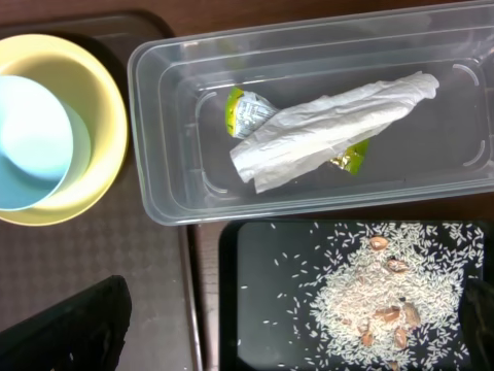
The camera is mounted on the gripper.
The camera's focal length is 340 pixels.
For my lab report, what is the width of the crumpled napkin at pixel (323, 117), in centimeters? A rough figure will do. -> Roughly 5 centimeters.
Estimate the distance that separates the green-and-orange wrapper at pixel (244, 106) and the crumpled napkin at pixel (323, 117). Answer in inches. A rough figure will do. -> Roughly 3 inches.
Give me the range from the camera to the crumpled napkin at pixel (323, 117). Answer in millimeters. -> Roughly 298 millimeters.
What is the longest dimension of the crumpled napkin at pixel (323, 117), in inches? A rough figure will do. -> Roughly 8 inches.
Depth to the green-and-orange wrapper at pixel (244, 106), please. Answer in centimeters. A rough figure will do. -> Roughly 31 centimeters.
